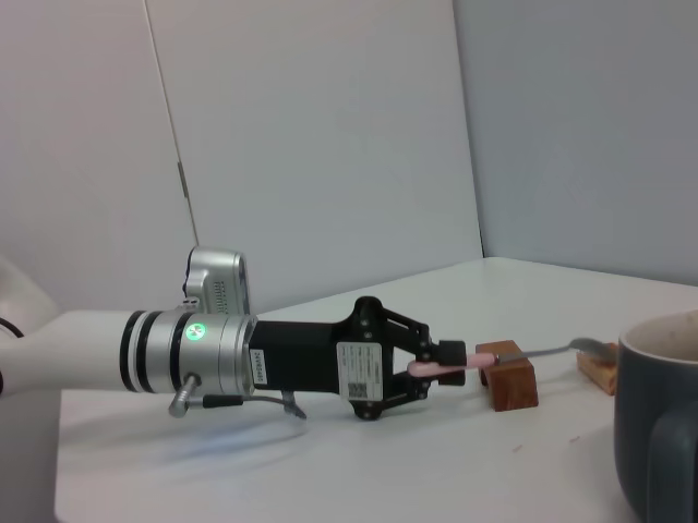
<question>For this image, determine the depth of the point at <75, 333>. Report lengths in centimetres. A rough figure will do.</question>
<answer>It's roughly 44 centimetres from the lens.</answer>
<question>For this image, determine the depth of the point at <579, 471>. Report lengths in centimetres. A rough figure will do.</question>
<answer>It's roughly 36 centimetres from the lens.</answer>
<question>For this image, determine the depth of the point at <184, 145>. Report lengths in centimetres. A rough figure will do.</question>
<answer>It's roughly 81 centimetres from the lens.</answer>
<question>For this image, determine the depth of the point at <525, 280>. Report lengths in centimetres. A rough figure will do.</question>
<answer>It's roughly 80 centimetres from the lens.</answer>
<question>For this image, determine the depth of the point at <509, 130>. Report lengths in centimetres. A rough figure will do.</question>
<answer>It's roughly 86 centimetres from the lens.</answer>
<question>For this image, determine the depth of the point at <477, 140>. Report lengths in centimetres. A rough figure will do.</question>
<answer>It's roughly 93 centimetres from the lens.</answer>
